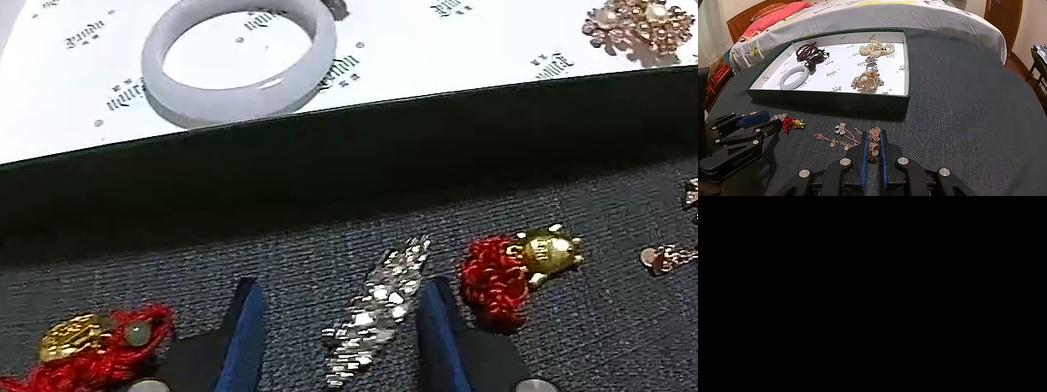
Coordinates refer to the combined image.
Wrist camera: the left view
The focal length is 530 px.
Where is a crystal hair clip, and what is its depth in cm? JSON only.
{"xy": [377, 309], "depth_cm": 12.5}
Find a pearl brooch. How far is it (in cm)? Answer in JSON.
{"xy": [638, 20], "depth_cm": 17.5}
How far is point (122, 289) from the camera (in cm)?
13.1
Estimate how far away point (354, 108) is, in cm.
11.8
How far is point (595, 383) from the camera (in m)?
0.113
